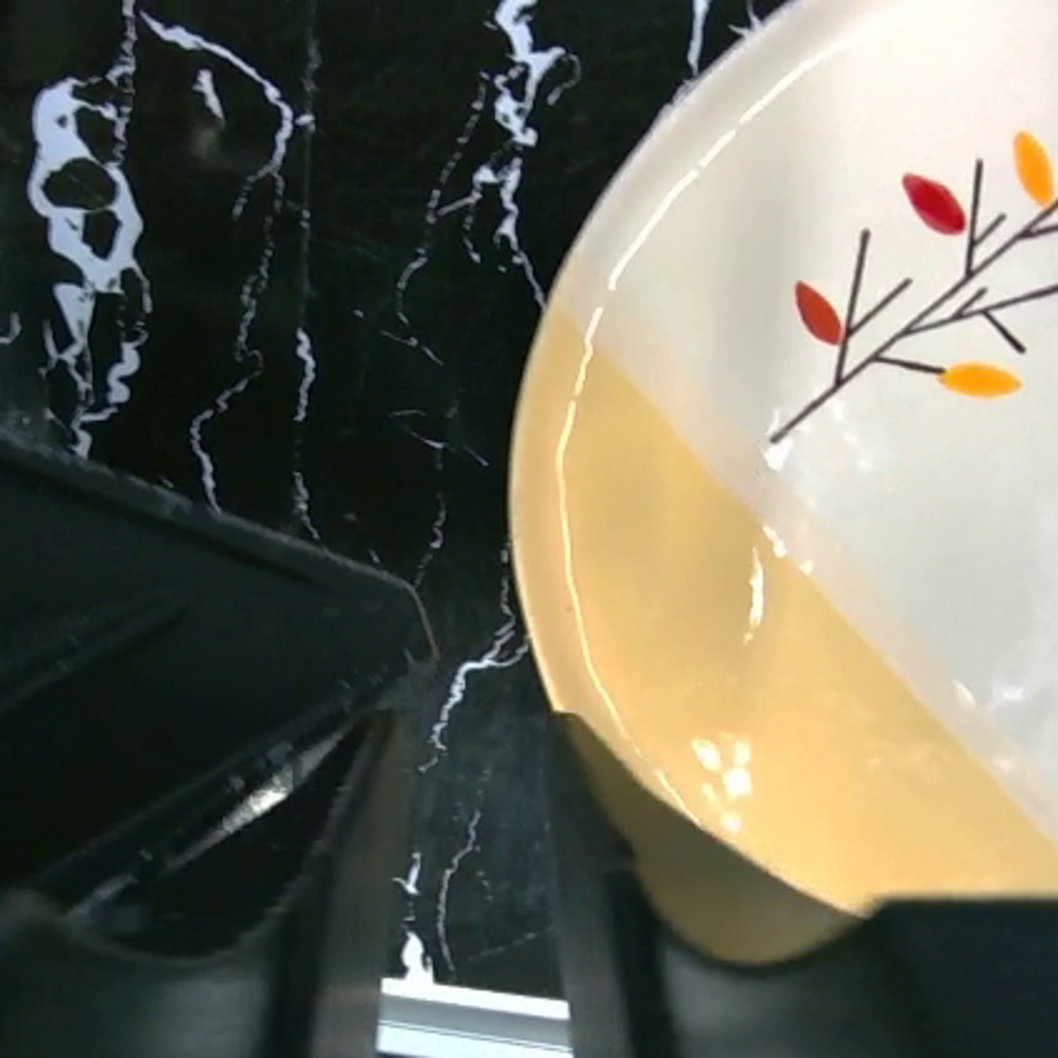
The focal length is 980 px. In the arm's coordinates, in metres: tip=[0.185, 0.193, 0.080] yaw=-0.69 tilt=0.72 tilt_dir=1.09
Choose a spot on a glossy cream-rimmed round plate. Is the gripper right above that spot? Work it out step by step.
Glossy cream-rimmed round plate: pixel (891, 451)
Where the gripper would land: (528, 653)
Gap right in the image ≈ 0.072 m
Gap up in the image ≈ 0.042 m
Image right, in the arm's axes = (cos(yaw), sin(yaw)) = (cos(-0.69), sin(-0.69)) = (0.771, -0.637)
Image up, in the arm's axes = (-sin(yaw), cos(yaw)) = (0.637, 0.771)
Move = gap right × image right + gap up × image up = 0.072 × (0.771, -0.637) + 0.042 × (0.637, 0.771) = (0.082, -0.013) m
Target = tip + move = (0.185, 0.193) + (0.082, -0.013) = (0.267, 0.180) m
Distance to move = √(0.082² + (-0.013)²) = 0.083 m
Lined up (within 0.02 m)? 0.083 ≥ 0.02, so no
